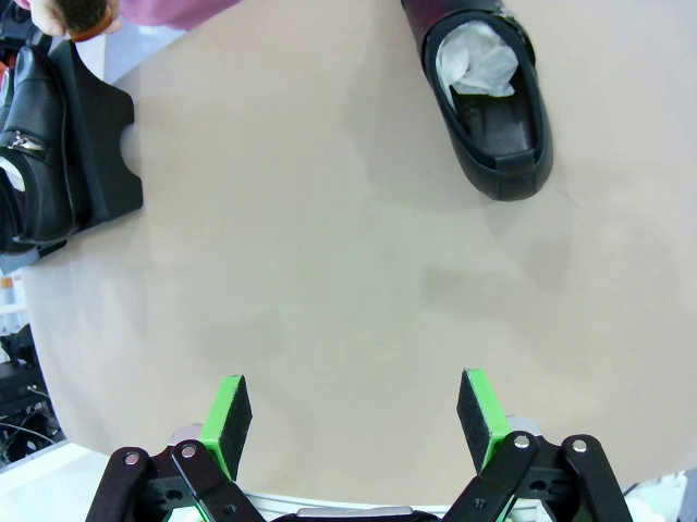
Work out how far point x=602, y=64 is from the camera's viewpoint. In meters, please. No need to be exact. 0.26
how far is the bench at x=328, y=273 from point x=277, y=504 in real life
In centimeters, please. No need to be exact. 39
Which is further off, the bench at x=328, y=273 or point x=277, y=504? point x=277, y=504
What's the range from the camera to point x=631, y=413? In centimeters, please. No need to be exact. 28
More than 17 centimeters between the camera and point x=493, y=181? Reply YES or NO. YES
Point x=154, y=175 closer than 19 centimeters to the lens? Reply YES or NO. NO
